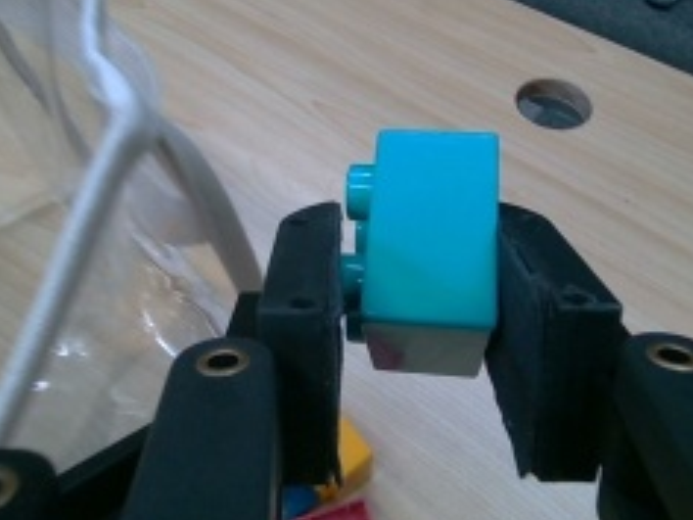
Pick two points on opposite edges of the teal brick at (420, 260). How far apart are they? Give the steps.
Actual size ~ 4.1 cm
Opposite edges: (418, 370), (424, 129)
Apparent size = sqrt((424 - 418)**2 + (370 - 129)**2) = 241 px
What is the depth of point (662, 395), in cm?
6.3
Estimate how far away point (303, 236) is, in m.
0.094
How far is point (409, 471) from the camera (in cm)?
27.5
